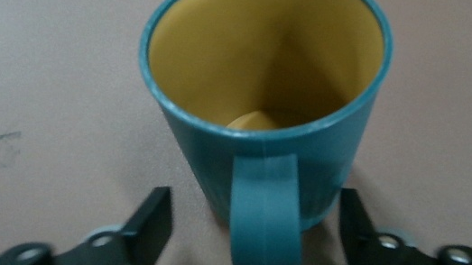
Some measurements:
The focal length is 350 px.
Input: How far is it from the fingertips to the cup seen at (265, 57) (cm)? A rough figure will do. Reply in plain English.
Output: The separation between the fingertips and the cup seen at (265, 57) measures 8 centimeters.
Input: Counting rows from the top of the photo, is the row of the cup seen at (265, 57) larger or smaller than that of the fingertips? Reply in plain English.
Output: The row number is smaller for the cup seen at (265, 57).
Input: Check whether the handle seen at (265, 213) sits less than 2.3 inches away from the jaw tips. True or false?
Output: False.
